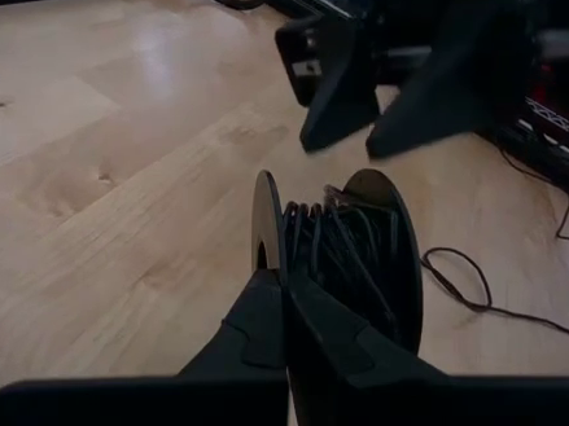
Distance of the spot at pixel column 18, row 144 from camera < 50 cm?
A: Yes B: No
A: Yes
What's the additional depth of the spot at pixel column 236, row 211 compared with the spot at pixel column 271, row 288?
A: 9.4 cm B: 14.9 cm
B: 14.9 cm
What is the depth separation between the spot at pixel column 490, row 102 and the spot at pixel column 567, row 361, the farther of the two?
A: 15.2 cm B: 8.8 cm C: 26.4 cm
B: 8.8 cm
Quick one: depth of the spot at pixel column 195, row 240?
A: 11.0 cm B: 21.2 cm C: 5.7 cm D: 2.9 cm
B: 21.2 cm
